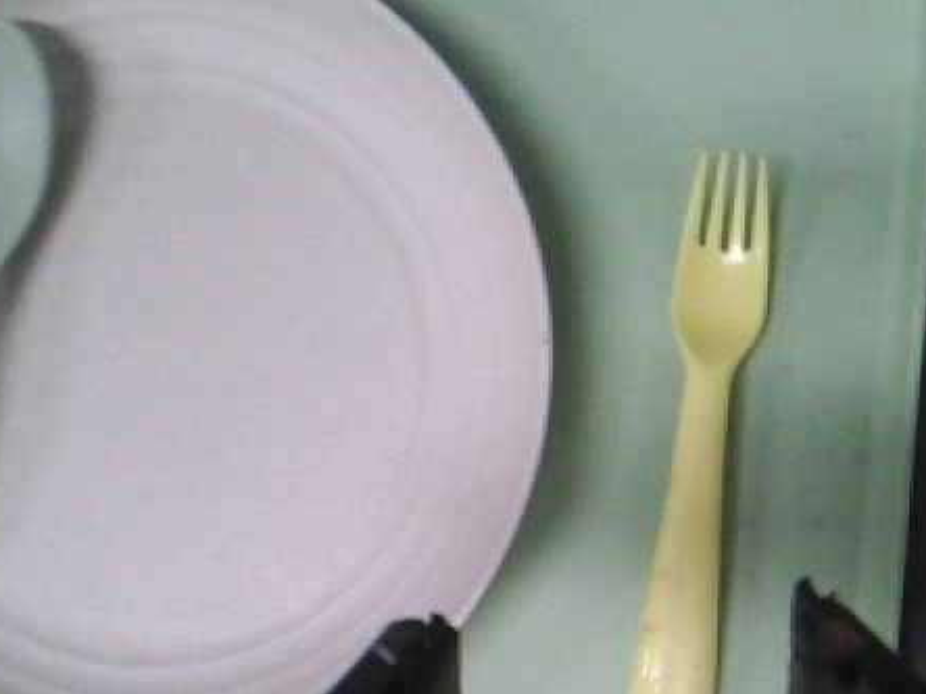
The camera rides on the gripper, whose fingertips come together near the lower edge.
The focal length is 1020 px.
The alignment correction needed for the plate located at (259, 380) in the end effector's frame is 9.6 cm left and 2.0 cm down.
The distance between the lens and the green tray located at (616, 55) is 28.1 cm.
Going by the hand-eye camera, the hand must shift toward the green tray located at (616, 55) up.
